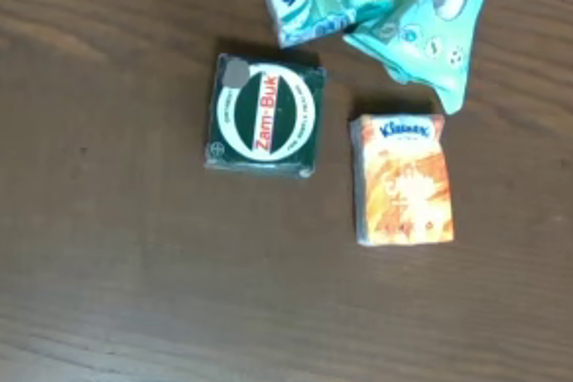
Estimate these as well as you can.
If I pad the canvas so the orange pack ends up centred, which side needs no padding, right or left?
Left

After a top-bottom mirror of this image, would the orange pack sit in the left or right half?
Right

